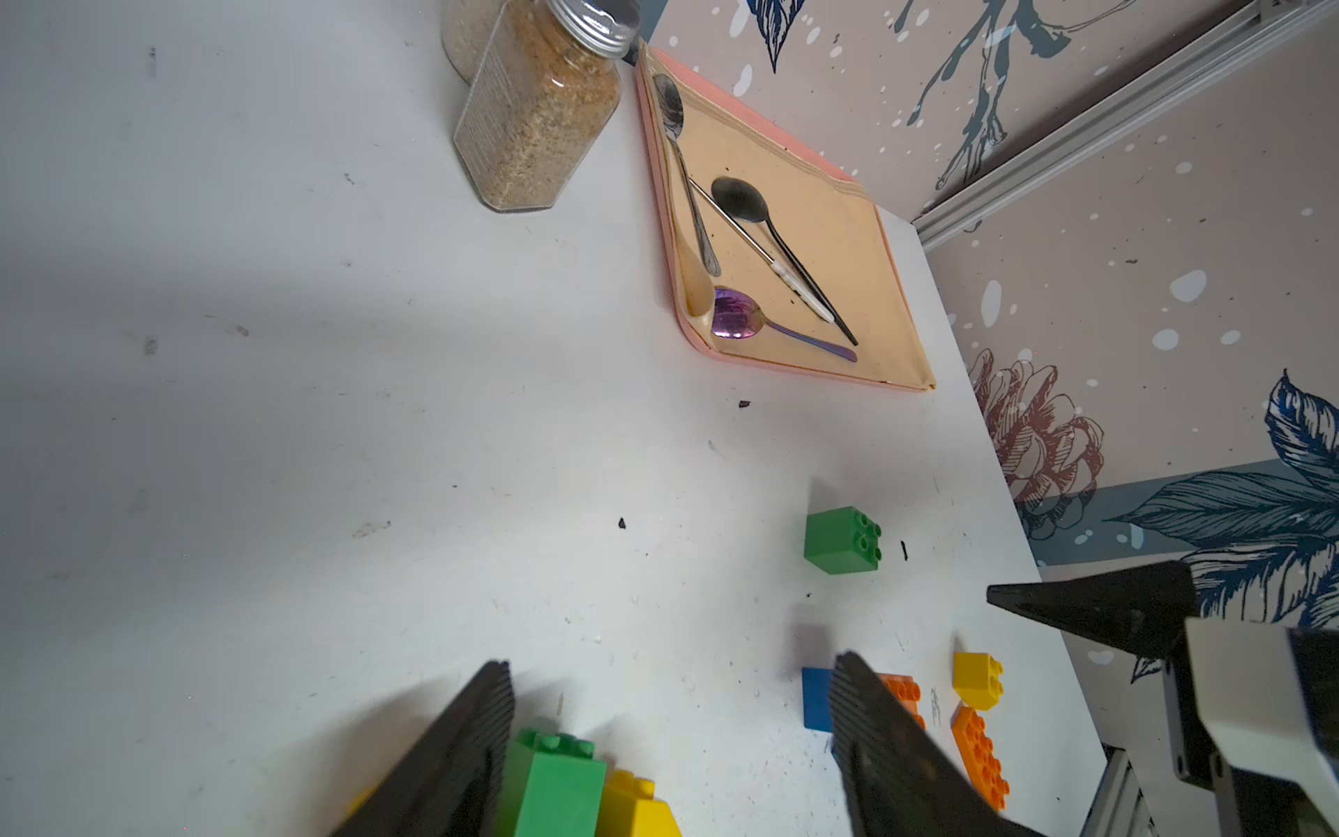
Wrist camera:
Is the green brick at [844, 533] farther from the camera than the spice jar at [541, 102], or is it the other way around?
the green brick
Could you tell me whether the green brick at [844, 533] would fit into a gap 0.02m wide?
no
